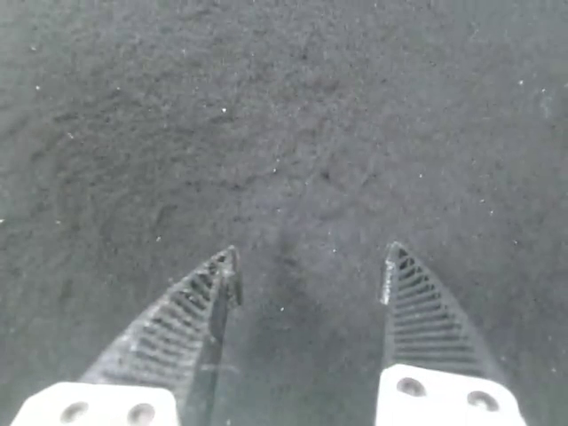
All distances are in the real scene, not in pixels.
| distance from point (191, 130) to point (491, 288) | 5 inches. |
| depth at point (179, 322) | 4 inches. |
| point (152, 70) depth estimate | 7 inches. |
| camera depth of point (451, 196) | 6 inches. |
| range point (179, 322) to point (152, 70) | 5 inches. |
